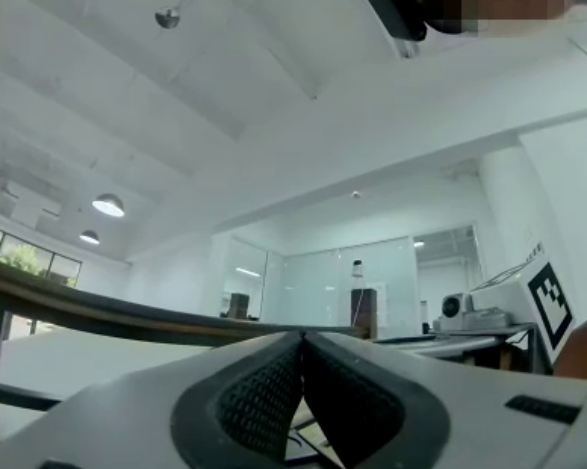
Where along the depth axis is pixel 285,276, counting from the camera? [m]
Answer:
5.18
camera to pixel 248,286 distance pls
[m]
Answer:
4.77
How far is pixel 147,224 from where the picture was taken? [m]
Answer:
5.69
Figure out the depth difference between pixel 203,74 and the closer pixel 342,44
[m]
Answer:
0.52
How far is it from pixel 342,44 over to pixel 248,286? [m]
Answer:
4.53
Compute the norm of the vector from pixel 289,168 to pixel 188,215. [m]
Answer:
2.44
